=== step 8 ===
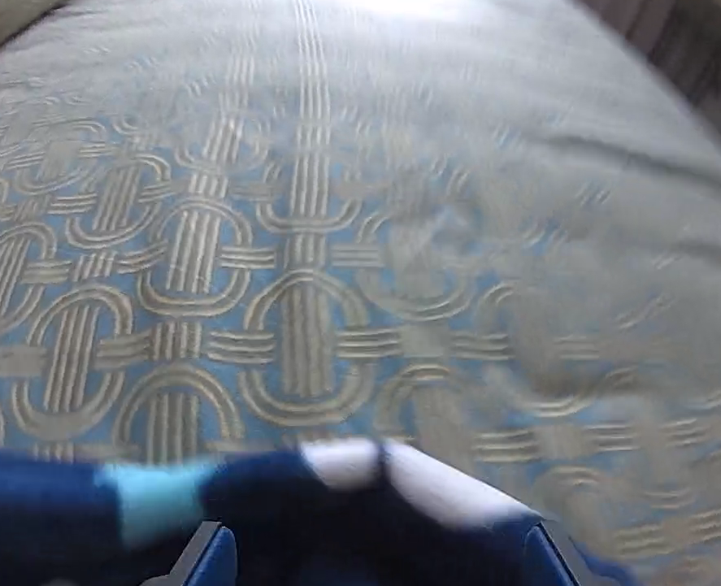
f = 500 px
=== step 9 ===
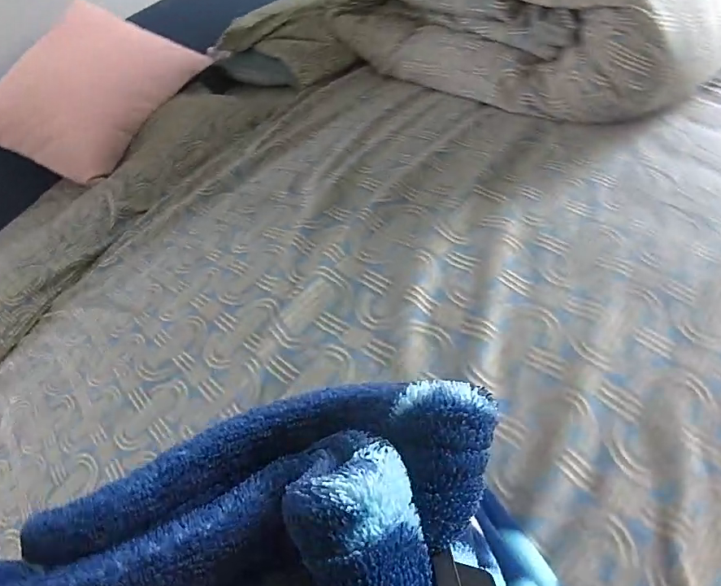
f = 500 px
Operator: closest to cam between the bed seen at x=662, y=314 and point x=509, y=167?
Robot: bed seen at x=662, y=314
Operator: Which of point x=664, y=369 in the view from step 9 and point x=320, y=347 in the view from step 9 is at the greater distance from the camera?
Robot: point x=320, y=347 in the view from step 9
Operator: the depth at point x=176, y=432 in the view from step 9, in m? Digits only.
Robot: 0.390
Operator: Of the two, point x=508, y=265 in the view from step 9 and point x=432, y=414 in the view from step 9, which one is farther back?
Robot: point x=508, y=265 in the view from step 9
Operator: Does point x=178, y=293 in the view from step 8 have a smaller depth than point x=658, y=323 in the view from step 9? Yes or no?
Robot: Yes.
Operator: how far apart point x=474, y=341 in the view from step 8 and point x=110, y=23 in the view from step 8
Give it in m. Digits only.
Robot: 0.587
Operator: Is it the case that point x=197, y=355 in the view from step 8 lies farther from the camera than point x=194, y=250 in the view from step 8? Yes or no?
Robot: No.
